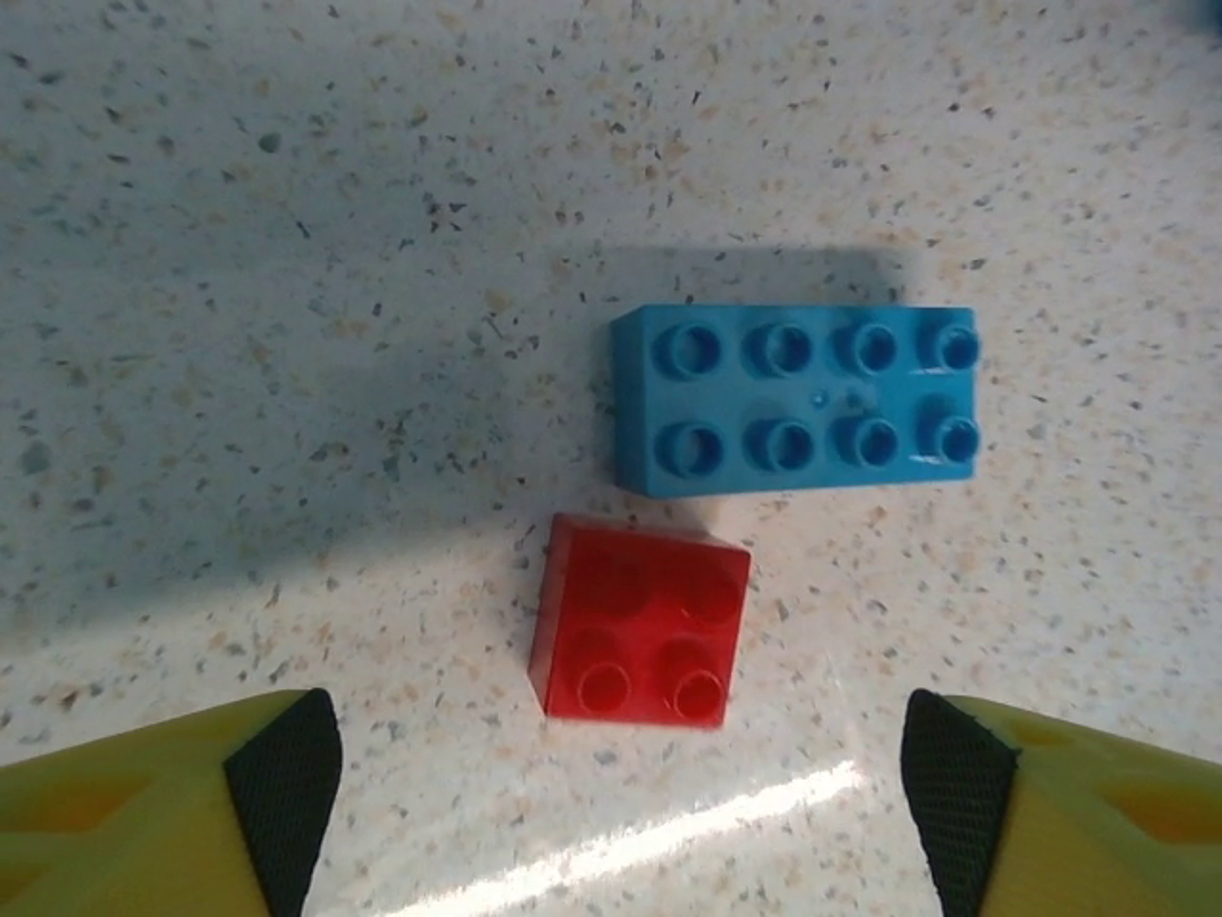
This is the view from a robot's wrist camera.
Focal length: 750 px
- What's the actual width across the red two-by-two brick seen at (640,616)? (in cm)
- 3.4 cm
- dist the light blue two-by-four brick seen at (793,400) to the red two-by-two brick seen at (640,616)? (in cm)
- 4.4 cm
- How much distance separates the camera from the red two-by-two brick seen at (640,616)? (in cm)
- 12.1 cm
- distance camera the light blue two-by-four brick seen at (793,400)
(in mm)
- 126 mm
